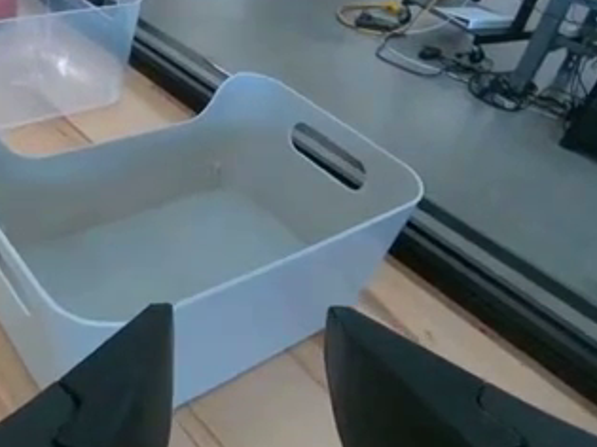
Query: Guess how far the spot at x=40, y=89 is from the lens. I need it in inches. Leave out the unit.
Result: 16.1
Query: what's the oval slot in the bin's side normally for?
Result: It's a handle for gripping and carrying the bin.
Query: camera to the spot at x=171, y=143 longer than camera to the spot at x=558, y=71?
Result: No
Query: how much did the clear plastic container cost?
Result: Can't tell the price of the clear container from the photo.
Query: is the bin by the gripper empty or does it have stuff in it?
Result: empty
